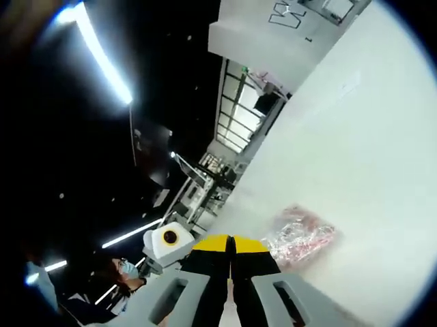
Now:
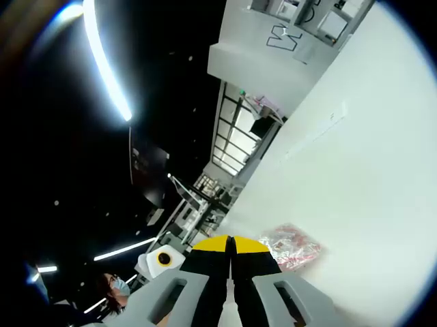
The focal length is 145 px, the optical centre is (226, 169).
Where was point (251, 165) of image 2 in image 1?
[256, 141]
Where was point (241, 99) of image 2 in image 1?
[244, 76]
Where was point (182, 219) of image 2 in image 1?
[188, 198]
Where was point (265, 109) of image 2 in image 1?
[269, 85]
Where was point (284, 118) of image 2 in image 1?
[288, 94]
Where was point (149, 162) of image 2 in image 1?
[152, 142]
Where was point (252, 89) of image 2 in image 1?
[254, 66]
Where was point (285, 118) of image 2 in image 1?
[290, 94]
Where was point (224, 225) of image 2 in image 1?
[230, 203]
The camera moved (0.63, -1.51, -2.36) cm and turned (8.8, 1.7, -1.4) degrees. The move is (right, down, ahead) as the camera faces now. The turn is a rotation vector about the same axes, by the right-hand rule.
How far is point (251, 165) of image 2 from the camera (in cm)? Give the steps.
Match in image 1: (256, 141)
Lens distortion: small
With the camera's turn undone = (256, 141) rotated by (-8.8, -1.7, 1.4) degrees = (251, 164)
Parallax in y = 164 - 165 = -1 px, too small to triangulate
Depth ~ 268.2 cm
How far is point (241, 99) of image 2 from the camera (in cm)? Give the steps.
Match in image 1: (244, 76)
Lens distortion: too large to triangulate
Depth ~ 348.3 cm
